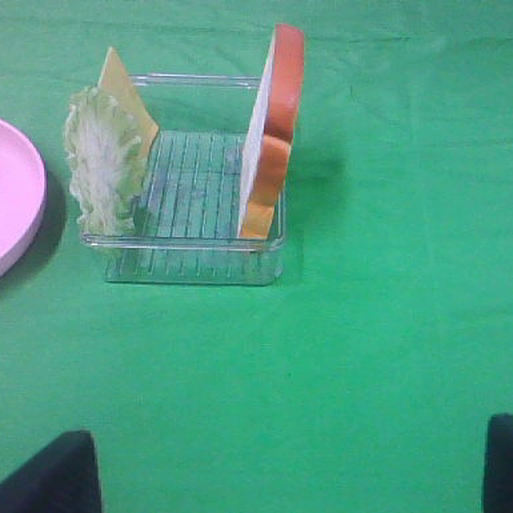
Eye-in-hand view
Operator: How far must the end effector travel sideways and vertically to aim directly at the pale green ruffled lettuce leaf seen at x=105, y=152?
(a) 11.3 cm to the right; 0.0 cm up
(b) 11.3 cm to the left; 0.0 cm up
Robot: (b) 11.3 cm to the left; 0.0 cm up
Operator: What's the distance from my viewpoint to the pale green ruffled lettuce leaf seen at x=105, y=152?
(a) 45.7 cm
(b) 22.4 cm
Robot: (a) 45.7 cm
